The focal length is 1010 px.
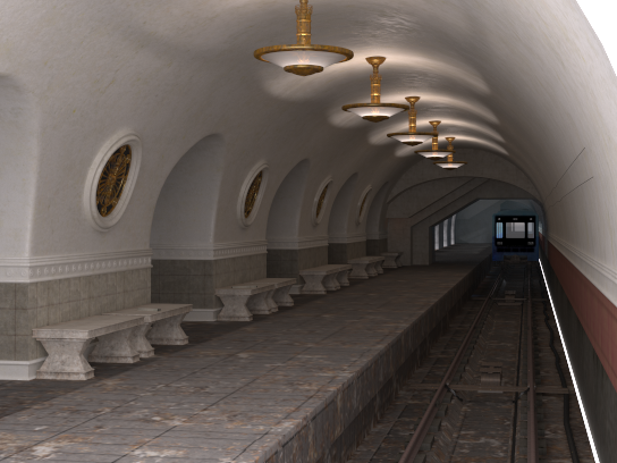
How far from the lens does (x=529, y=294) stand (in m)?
32.6

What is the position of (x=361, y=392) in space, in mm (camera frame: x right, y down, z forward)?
(577, 1747, 11003)

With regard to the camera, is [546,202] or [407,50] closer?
[407,50]

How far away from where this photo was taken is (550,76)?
315 inches

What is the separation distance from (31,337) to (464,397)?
24.7 ft

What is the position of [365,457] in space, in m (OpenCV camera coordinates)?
(0.64, 2.50, 11.19)

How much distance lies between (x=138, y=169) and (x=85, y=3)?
370 centimetres

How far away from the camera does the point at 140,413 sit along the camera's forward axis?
843cm

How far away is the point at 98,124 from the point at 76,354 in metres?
2.47

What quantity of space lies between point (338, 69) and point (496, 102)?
2.58m

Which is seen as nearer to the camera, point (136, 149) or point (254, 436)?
point (254, 436)

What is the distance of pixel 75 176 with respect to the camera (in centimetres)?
1090

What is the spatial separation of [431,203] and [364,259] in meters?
7.15

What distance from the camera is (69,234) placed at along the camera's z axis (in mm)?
11065

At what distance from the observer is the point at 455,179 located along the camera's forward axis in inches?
1359

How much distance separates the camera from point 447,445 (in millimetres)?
12240

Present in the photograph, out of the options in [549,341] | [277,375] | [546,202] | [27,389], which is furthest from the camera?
[546,202]

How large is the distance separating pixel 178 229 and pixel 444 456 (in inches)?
251

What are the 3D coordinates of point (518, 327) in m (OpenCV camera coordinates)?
(5.41, 2.46, 25.79)

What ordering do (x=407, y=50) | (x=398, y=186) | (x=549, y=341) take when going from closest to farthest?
(x=407, y=50), (x=549, y=341), (x=398, y=186)

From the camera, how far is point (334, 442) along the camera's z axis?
33.7 feet

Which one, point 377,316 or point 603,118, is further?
point 377,316

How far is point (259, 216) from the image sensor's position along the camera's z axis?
18.6 metres
